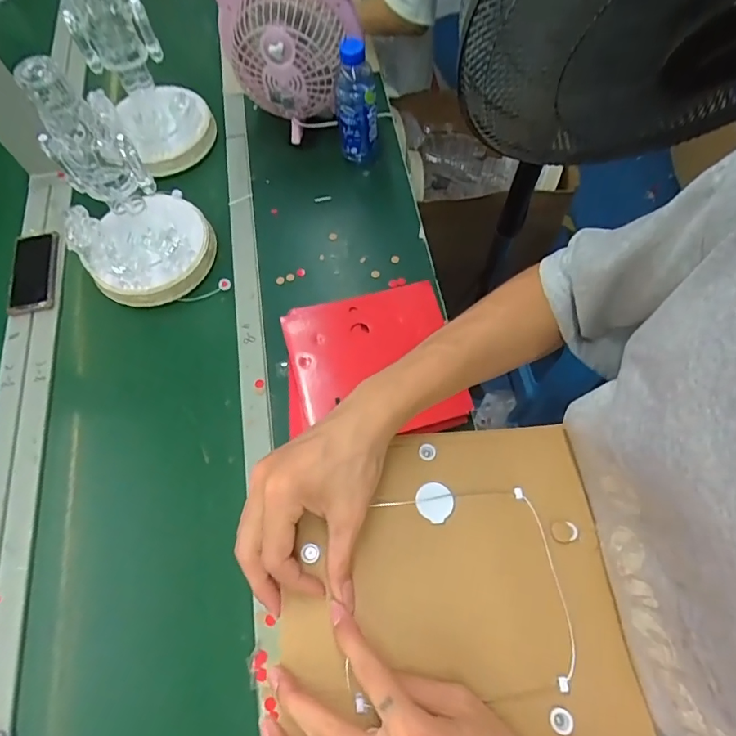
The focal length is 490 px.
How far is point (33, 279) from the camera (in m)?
0.865
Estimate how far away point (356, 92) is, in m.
0.850
